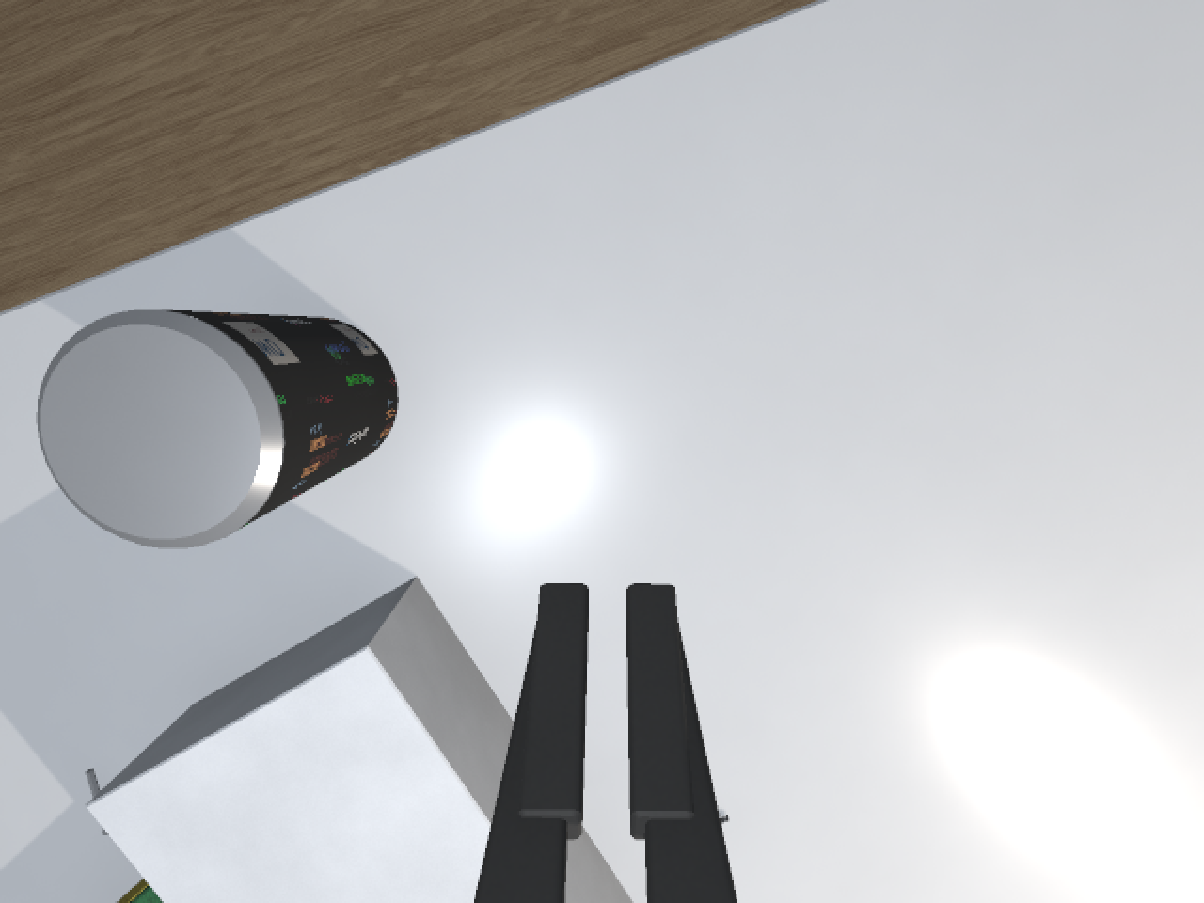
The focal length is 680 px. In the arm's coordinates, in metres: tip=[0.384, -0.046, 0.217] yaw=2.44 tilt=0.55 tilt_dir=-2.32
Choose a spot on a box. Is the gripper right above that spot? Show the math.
Box: pixel (333, 776)
Spot straight below the gripper: (596, 424)
Offset right in the image ≈ -0.099 m
Offset up in the image ≈ -0.122 m
Image right, in the arm's axes = (cos(yaw), sin(yaw)) = (cos(2.44), sin(2.44)) = (-0.764, 0.645)
Image up, in the arm's axes = (-sin(yaw), cos(yaw)) = (-0.645, -0.764)
Move = offset right * image right + offset up * image up = -0.099 * (-0.764, 0.645) + (-0.122) * (-0.645, -0.764) = (0.154, 0.029) m
New position = tip + move = (0.384, -0.046) + (0.154, 0.029) = (0.538, -0.017) m
Distance to move = sqrt(0.154^2 + 0.029^2) = 0.157 m
Lined up (within 0.02 m)? 0.157 >= 0.02, so no
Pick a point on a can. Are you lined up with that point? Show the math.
Can: pixel (207, 418)
Spot straight below the gripper: (596, 424)
Offset right in the image ≈ -0.105 m
Offset up in the image ≈ 0.019 m
Image right, in the arm's axes = (cos(yaw), sin(yaw)) = (cos(2.44), sin(2.44)) = (-0.764, 0.645)
Image up, in the arm's axes = (-sin(yaw), cos(yaw)) = (-0.645, -0.764)
Move = offset right * image right + offset up * image up = -0.105 * (-0.764, 0.645) + 0.019 * (-0.645, -0.764) = (0.068, -0.082) m
New position = tip + move = (0.384, -0.046) + (0.068, -0.082) = (0.452, -0.128) m
Distance to move = sqrt(0.068^2 + (-0.082)^2) = 0.107 m
Lined up (within 0.02 m)? 0.107 >= 0.02, so no
